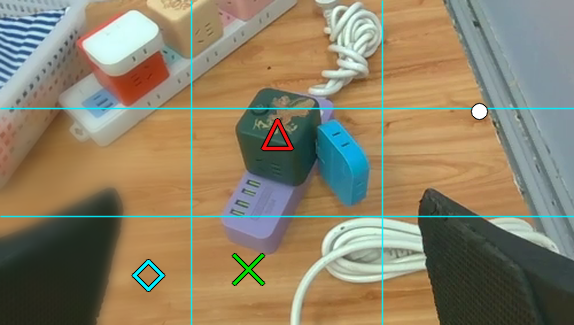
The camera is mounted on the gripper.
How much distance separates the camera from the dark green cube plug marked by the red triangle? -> 0.390 meters
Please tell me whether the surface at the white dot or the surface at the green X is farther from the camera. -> the surface at the white dot
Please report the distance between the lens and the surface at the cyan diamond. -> 0.434 meters
